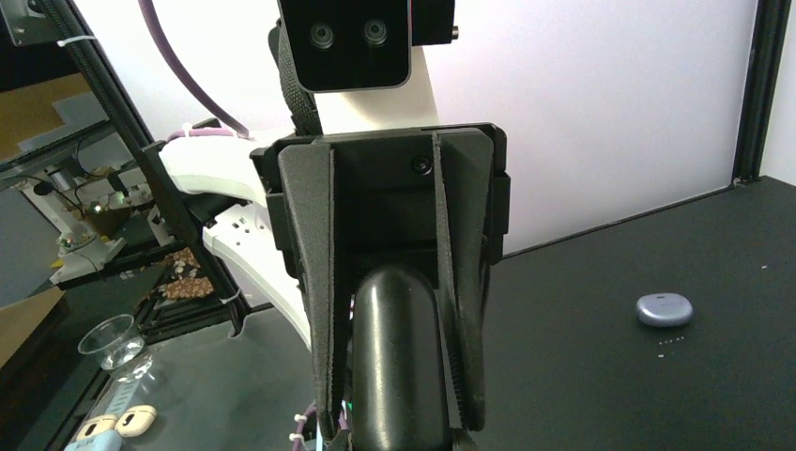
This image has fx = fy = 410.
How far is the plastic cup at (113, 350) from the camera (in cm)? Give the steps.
Real span ≈ 11.1 cm
Opposite edges: (100, 323), (128, 381)
Span in pixels = √((128 − 100)² + (381 − 323)²) = 64 px
Depth = focal length × real span ÷ span in pixels = 410 × 11.1 ÷ 64 = 71.1 cm
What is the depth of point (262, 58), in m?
0.594
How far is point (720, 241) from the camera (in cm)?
62.2
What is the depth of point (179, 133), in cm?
41.5
